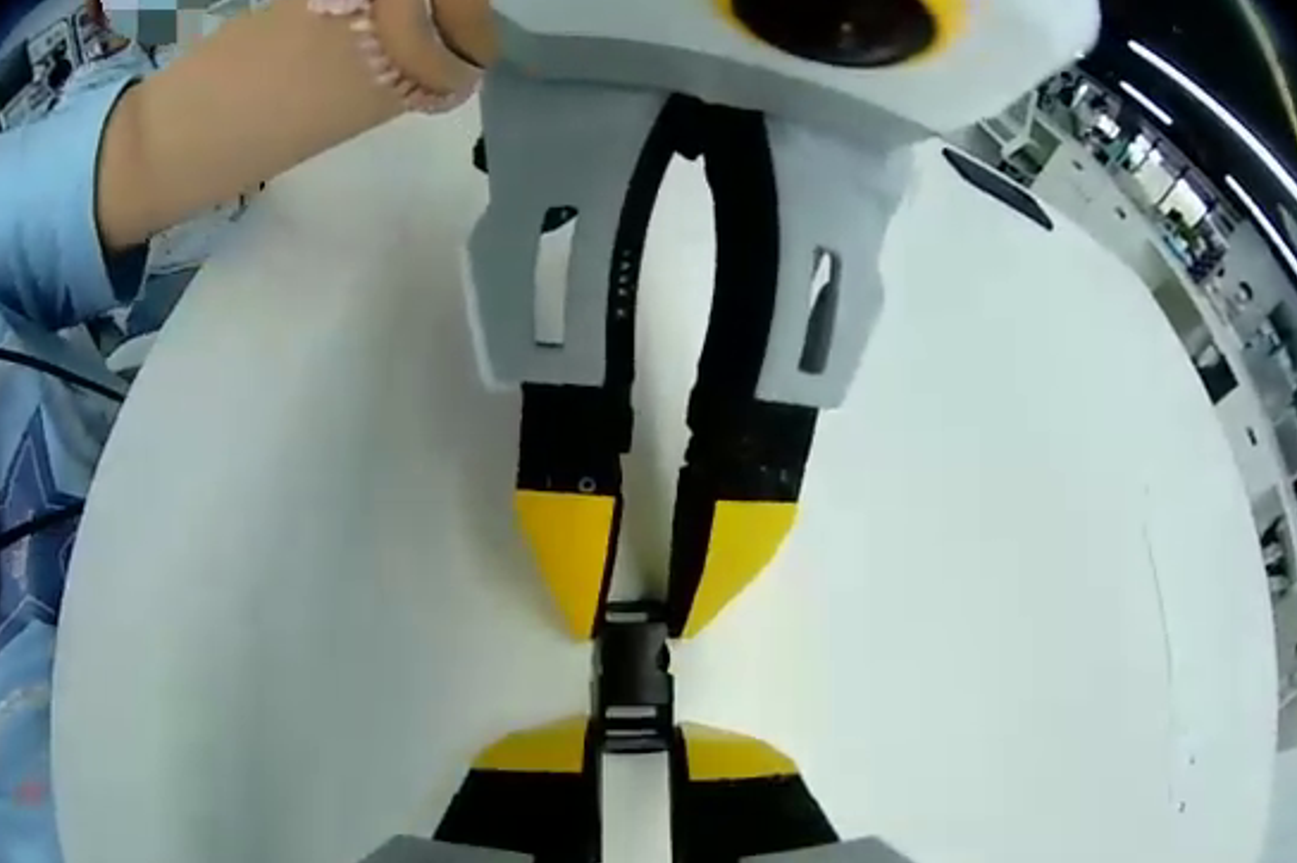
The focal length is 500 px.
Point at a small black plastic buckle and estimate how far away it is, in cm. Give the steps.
Location: (633, 683)
Opposite edges: (594, 677), (671, 677)
Apparent span = 671 - 594 = 77 px
Real span ≈ 2.0 cm
Distance from the camera = focal length × real span / apparent span = 500 × 2.0 / 77 = 13.0 cm
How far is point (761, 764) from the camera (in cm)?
8.7
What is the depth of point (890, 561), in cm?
15.4
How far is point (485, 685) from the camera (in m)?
0.122
